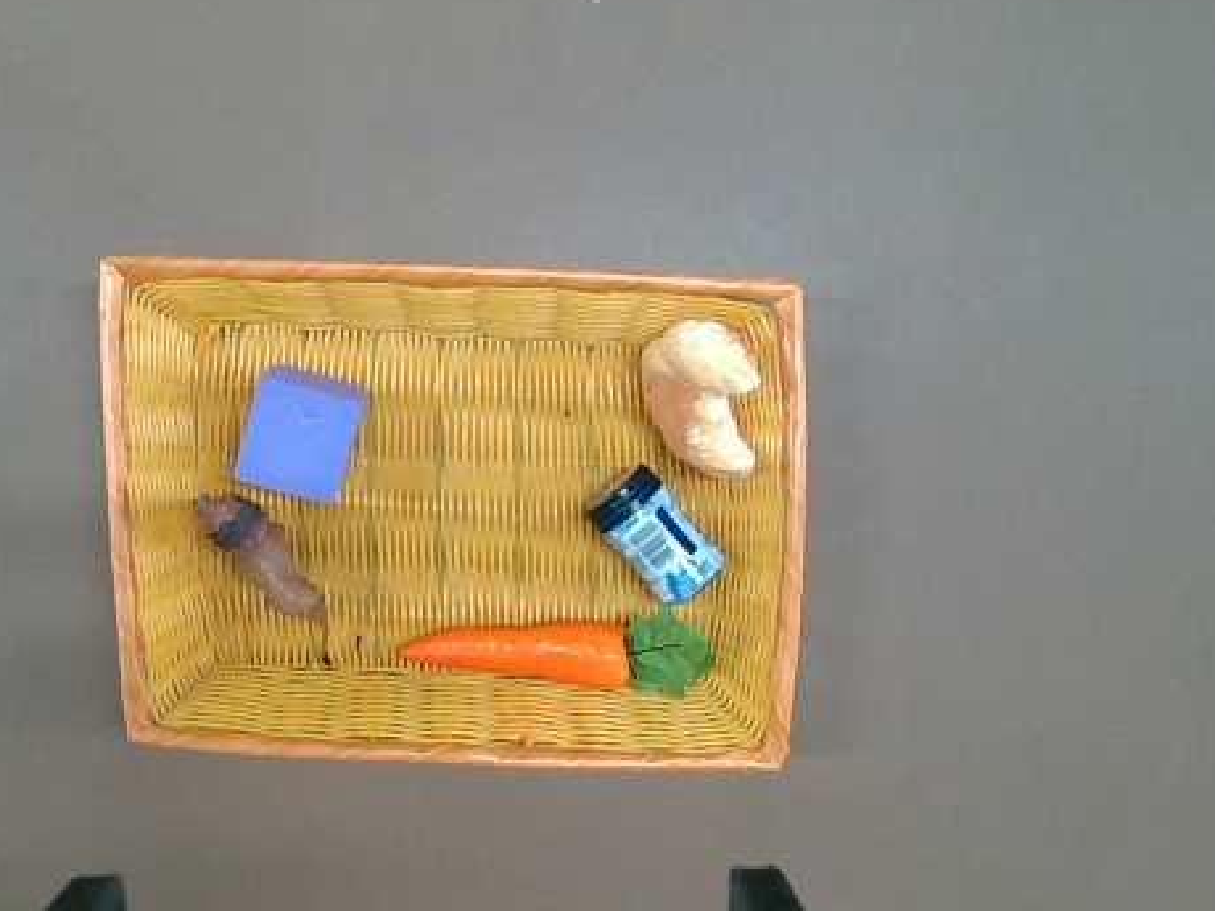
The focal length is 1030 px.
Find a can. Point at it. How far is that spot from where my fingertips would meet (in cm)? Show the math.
Where the fingertips would meet: at (433, 885), depth ≈ 16.4 cm
Can: at (637, 516), depth ≈ 60.3 cm
Forward = object depth − fingertip depth = 60.3 − 16.4 = 43.9 cm
Right of the fingertips ≈ 9.2 cm
Down from the fingertips ≈ -5.8 cm
Straight-line distance = √(forward² + right² + down²) = √(43.9² + 9.2² + (-5.8)²) = 45.2 cm
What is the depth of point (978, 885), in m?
0.675
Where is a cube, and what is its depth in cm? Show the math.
Position in the image: (302, 418)
Edges: (284, 493), (317, 376)
Span in the image = √((317 − 284)² + (493 − 376)²) = 122 px
Physical span ≈ 6.9 cm
Distance = focal length × physical span / span in the image = 1030 × 6.9 / 122 = 58.3 cm
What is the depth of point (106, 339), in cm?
56.5
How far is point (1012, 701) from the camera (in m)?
0.658
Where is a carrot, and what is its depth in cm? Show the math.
Position in the image: (579, 653)
Edges: (437, 632), (630, 659)
Span in the image = √((630 − 437)² + (659 − 632)²) = 195 px
Physical span ≈ 12.2 cm
Distance = focal length × physical span / span in the image = 1030 × 12.2 / 195 = 64.4 cm
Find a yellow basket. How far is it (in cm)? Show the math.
Position in the image: (503, 371)
Edges: (110, 504), (801, 526)
Span in the image = √((801 − 110)² + (526 − 504)²) = 691 px
Physical span ≈ 39.7 cm
Distance = focal length × physical span / span in the image = 1030 × 39.7 / 691 = 59.2 cm
